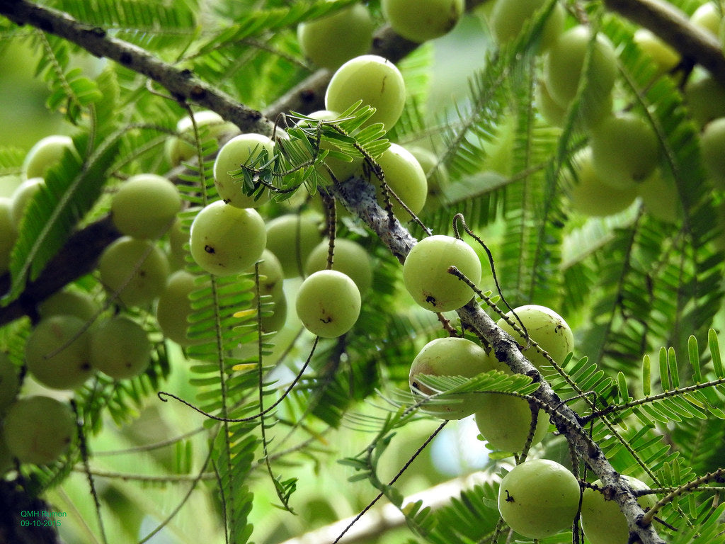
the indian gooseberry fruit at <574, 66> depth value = 38.5 centimetres
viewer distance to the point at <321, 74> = 39.5 centimetres
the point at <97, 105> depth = 36.6 centimetres
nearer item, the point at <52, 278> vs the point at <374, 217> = the point at <374, 217>
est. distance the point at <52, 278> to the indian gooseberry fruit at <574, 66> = 19.7 centimetres
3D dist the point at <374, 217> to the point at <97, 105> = 13.5 centimetres
